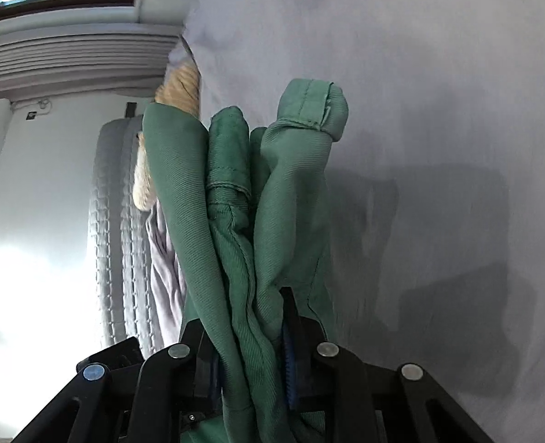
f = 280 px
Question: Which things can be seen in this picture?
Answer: Green garment or cloth, black gripper, grey surface, quilted grey fabric, fluffy cream item

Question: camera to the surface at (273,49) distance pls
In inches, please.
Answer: It's roughly 12.6 in from the lens.

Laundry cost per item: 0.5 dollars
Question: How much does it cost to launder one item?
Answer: 0.5 dollars

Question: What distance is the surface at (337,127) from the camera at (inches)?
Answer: Approximately 4.0 in.

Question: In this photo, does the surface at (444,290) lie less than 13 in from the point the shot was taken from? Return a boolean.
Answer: true

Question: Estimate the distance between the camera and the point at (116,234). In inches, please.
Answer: About 53.3 in.

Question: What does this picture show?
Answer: A black gripper is at a bunched-up piece of dark green fabric over a plain grey surface, with a quilted grey item and a bright white area to the left.

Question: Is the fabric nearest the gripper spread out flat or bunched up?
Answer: It is bunched up into long folds.

